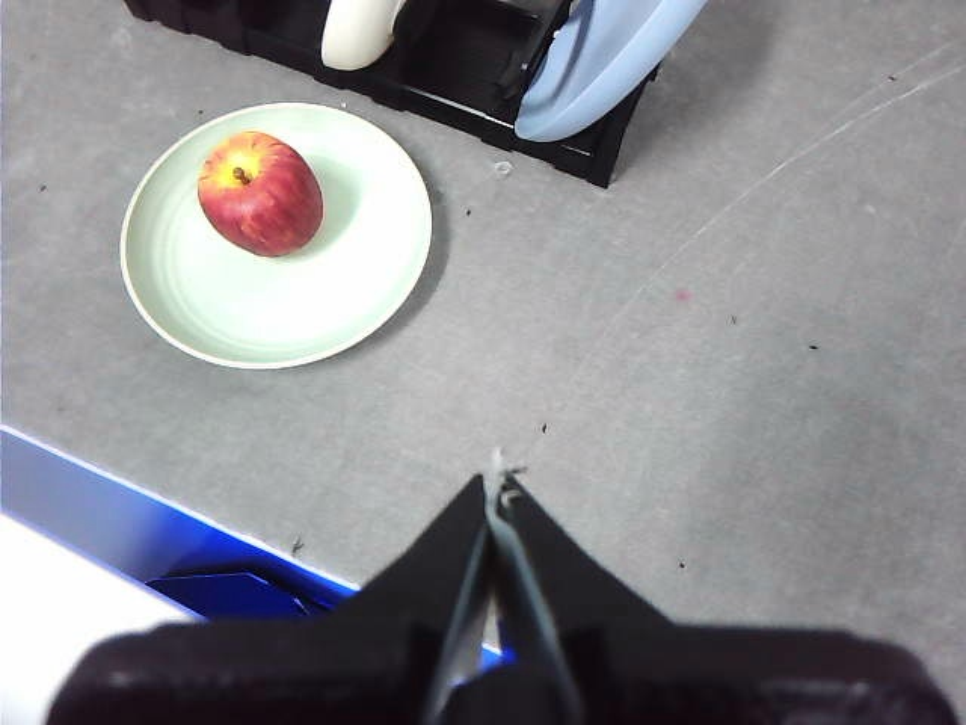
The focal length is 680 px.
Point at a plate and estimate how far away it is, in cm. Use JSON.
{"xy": [301, 301], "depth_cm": 44.8}
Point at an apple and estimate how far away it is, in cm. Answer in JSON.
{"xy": [258, 191], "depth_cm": 40.3}
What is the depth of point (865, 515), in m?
0.411
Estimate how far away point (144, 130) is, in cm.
49.9
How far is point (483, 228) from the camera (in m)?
0.477
